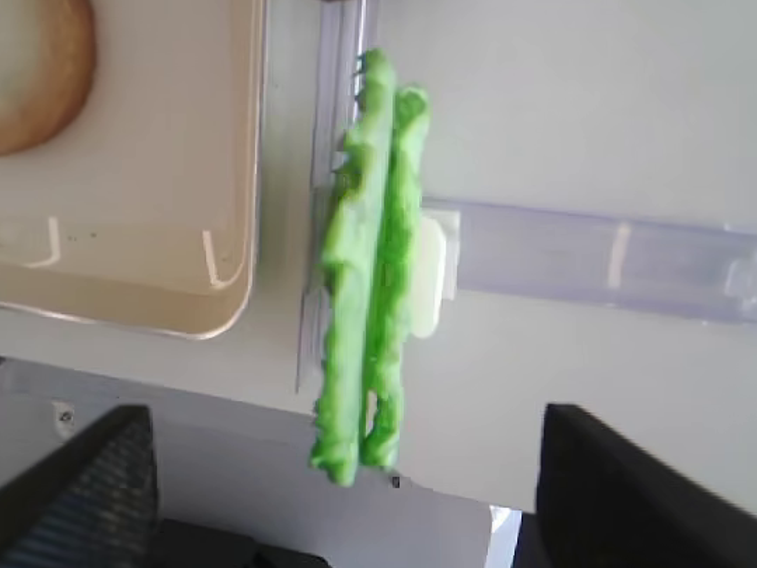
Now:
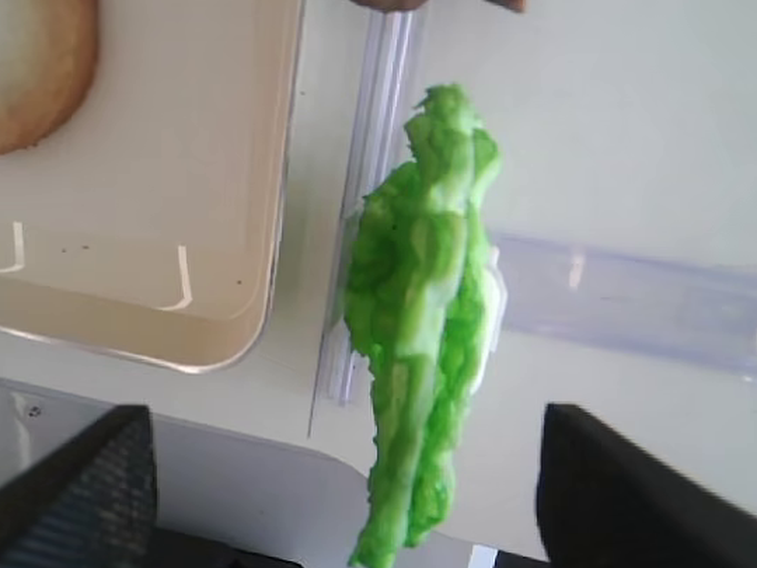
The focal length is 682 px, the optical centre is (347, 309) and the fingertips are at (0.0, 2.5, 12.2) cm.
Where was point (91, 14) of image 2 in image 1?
[88, 25]
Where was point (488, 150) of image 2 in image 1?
[417, 107]
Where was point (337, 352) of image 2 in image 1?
[316, 315]
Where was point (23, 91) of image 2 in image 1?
[31, 95]
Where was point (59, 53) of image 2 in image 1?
[61, 60]
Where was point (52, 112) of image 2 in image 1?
[58, 112]
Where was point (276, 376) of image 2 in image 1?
[265, 343]
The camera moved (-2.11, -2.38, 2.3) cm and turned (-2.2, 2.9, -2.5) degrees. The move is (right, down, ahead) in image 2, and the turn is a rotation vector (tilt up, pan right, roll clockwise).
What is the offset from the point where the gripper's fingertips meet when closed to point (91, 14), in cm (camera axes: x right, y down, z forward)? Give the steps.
In image 1: (88, 25)
Lens distortion: small
Corrected for the turn = (88, 25) rotated by (2.2, -2.9, 2.5) degrees = (57, -25)
Disparity in y = -25 − 14 = -39 px
Pixels from centre = -25 − 309 = -334 px
Depth = (focal length × move down − pixels from centre × move ahead) / disparity = (682 × (-2.38) − (-334) × 2.3) / (-39) = (-1623.16 − (-768.2)) / (-39) = -854.96 / (-39) = 21.9 cm
Right of the camera ≈ -8.1 cm
Down from the camera ≈ -9.3 cm
From the fingertips = (right, down, depth) − fingertips = (-8.1, -9.3, 21.9) − (0.0, 2.5, 12.2) = (-8.1, -11.8, 9.7) cm
Is that point where the fingertips would close? no
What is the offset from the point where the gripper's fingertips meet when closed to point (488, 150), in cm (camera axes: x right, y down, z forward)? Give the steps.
In image 1: (417, 107)
Lens distortion: small
Corrected for the turn = (417, 107) rotated by (2.2, -2.9, 2.5) degrees = (392, 82)
Disparity in x = 392 − 488 = -96 px
Pixels from centre = 392 − 347 = 45 px
Depth = (focal length × move right − pixels from centre × move ahead) / disparity = (682 × (-2.11) − 45 × 2.3) / (-96) = (-1439.02 − 103.5) / (-96) = -1542.52 / (-96) = 16.1 cm
Right of the camera = (x − centre x) × depth / focal length = (488 − 347) × 16.1 / 682 = 3.3 cm
Down from the camera = (y − centre y) × depth / focal length = (150 − 309) × 16.1 / 682 = -3.8 cm
From the fingertips = (right, down, depth) − fingertips = (3.3, -3.8, 16.1) − (0.0, 2.5, 12.2) = (3.3, -6.3, 3.9) cm
Is that point where the fingertips would close? no
